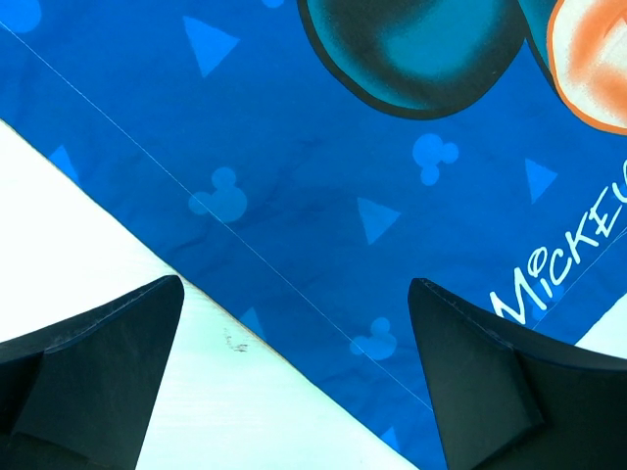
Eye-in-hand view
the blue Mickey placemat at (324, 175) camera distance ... 10.2 in
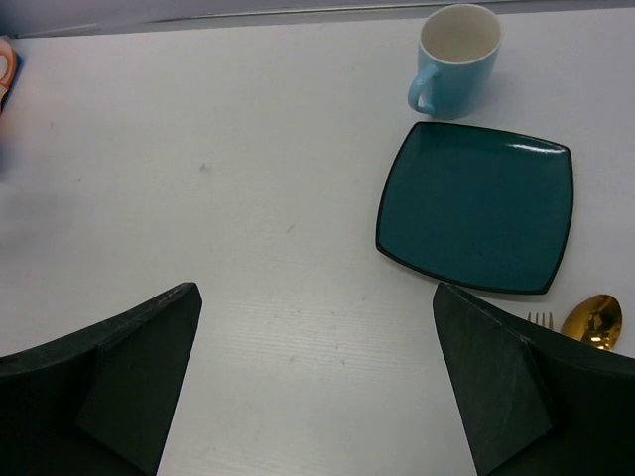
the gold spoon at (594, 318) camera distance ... 13.4 in
